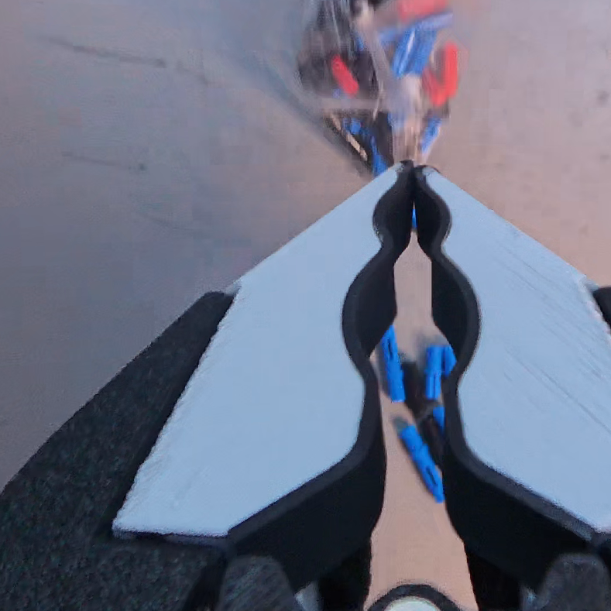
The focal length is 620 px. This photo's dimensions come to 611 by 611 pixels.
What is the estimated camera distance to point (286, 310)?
0.095 m

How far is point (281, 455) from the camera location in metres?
0.075

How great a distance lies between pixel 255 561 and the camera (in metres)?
0.065

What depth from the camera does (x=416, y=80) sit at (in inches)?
6.88

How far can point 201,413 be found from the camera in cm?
8.2

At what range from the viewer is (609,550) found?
61 millimetres
